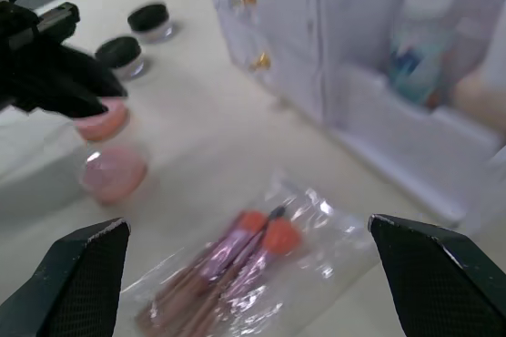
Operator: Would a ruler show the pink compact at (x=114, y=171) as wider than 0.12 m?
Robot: no
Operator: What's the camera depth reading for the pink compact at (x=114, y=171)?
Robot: Estimated at 0.290 m.
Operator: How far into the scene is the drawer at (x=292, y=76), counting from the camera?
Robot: Looks like 0.261 m.
